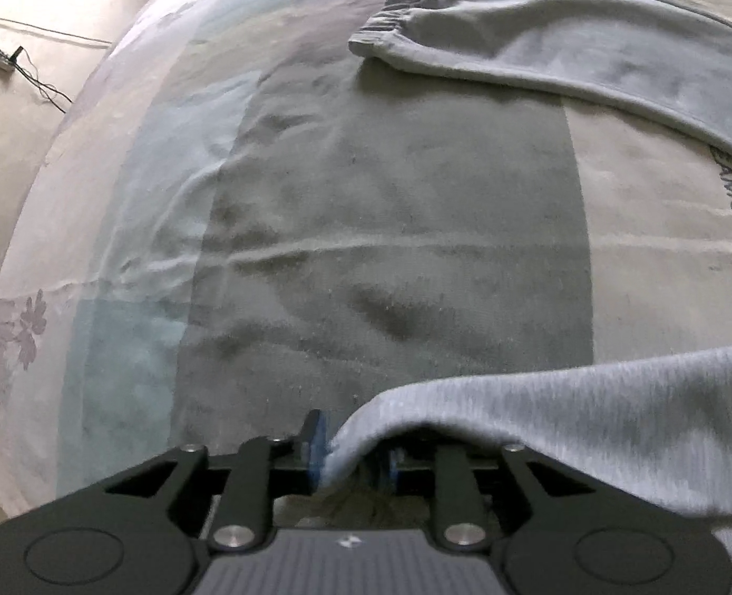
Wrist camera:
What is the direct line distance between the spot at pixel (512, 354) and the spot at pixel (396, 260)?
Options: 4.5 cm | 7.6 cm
7.6 cm
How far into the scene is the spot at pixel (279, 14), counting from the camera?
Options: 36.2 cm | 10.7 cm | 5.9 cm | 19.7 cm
36.2 cm
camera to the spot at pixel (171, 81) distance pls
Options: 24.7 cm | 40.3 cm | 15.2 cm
40.3 cm
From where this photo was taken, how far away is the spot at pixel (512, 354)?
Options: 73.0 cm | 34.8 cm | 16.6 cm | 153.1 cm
16.6 cm
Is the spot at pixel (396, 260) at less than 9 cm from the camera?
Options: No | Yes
No
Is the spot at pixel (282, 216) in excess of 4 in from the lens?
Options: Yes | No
Yes
